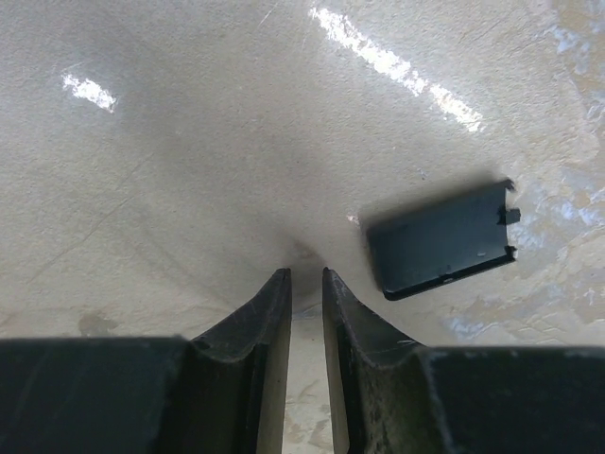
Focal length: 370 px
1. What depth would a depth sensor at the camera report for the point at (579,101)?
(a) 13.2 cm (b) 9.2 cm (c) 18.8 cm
a
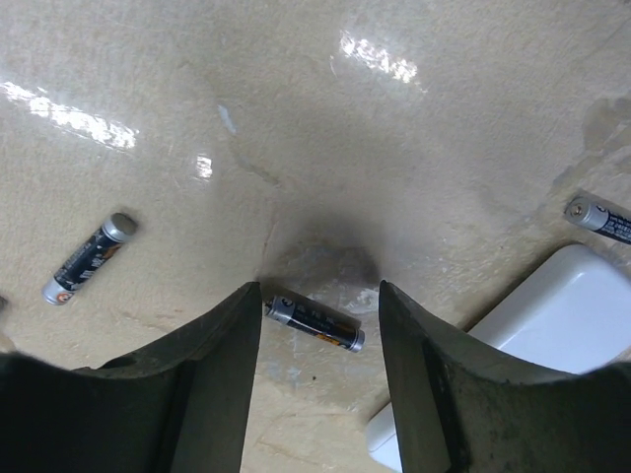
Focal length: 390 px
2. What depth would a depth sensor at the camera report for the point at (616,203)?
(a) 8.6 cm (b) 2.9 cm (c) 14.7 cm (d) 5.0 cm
c
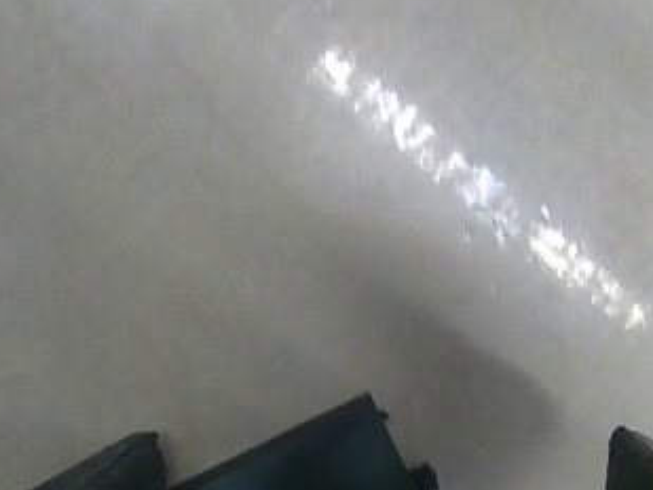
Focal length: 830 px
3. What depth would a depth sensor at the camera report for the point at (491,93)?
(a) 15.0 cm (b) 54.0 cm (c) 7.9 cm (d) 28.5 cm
a
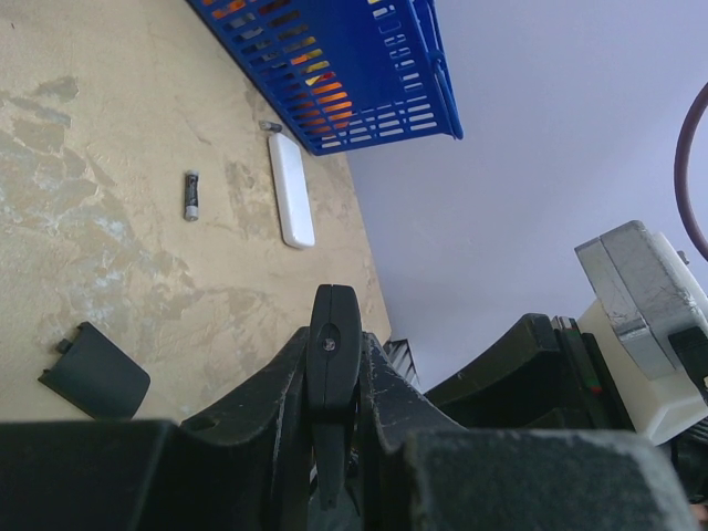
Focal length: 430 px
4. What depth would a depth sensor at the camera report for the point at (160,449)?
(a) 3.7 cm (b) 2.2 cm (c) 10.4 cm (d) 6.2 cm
a
